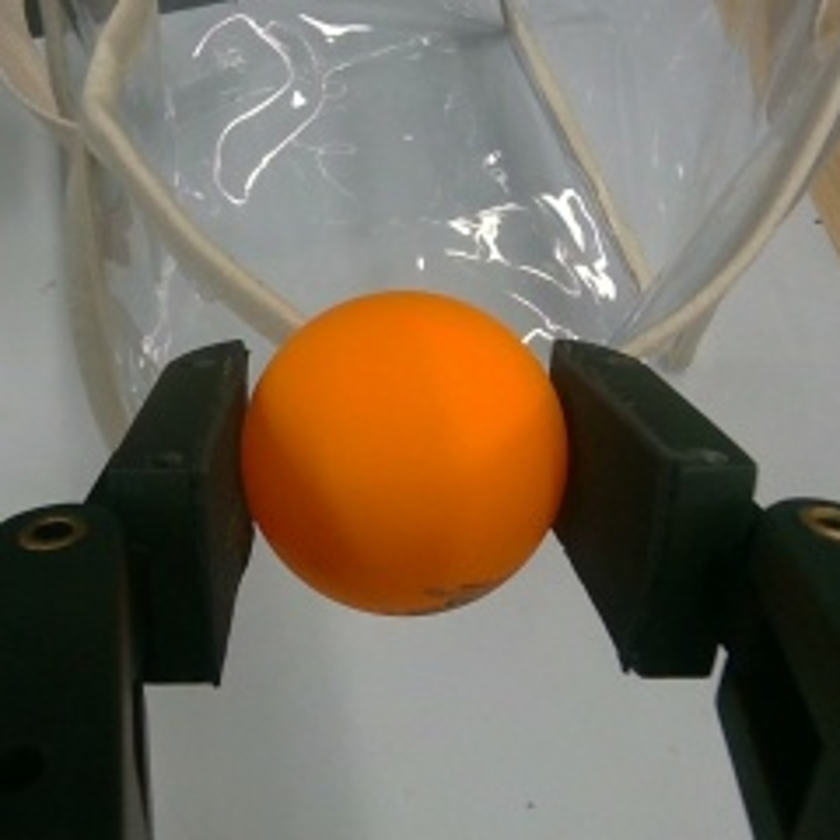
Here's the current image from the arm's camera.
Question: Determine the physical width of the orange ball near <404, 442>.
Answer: ~4.0cm

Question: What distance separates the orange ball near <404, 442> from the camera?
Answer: ~8.9cm

